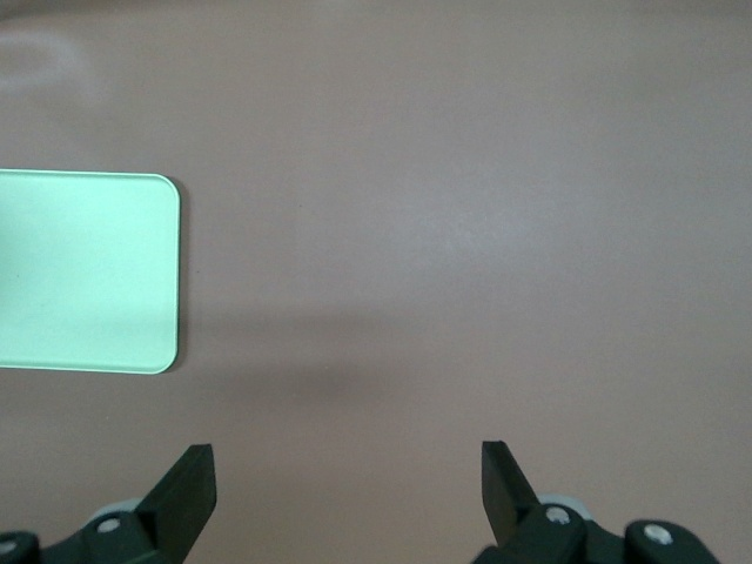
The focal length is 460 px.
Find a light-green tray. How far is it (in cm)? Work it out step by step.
Pixel: (89, 240)
Edges: (86, 371), (90, 173)
Apparent size = √((90 - 86)² + (371 - 173)²) = 198 px
Actual size ≈ 26.6 cm
Depth = focal length × actual size / apparent size = 460 × 26.6 / 198 = 61.8 cm
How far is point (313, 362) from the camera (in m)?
0.605
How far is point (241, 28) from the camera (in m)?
0.590
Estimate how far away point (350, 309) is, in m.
0.600
